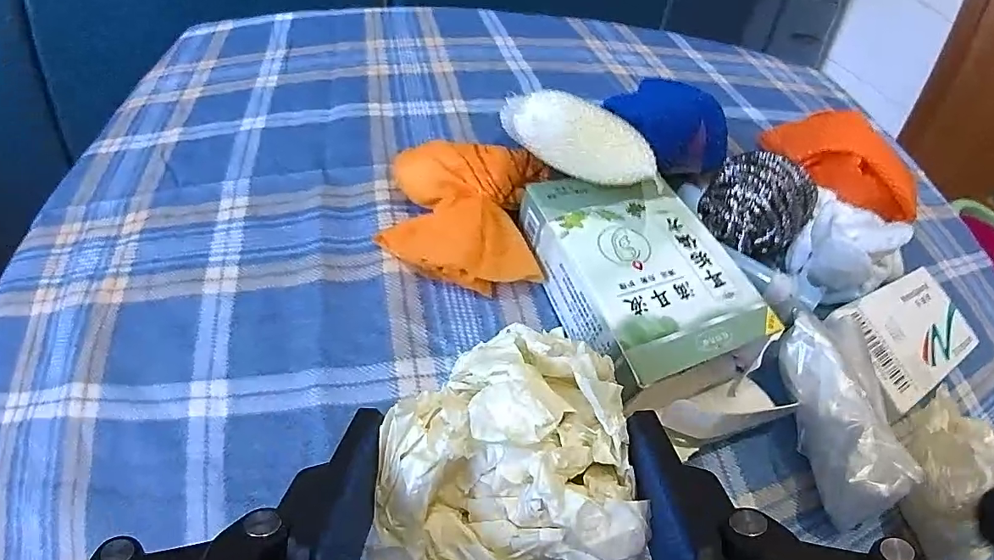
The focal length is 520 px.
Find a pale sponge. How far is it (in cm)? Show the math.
Pixel: (567, 131)
Edge pixels: (501, 107), (657, 170)
Apparent size = √((657 − 501)² + (170 − 107)²) = 168 px
Physical size ≈ 5.4 cm
Depth = focal length × physical size ÷ apparent size = 520 × 5.4 ÷ 168 = 16.7 cm
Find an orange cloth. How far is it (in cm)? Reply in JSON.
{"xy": [469, 243], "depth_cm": 17.5}
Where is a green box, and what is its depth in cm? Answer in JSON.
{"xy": [642, 284], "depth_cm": 15.6}
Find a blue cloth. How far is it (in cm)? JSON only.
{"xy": [186, 331], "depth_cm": 15.2}
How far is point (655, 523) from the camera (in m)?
0.09
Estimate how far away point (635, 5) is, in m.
0.70
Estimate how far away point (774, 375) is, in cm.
16.8
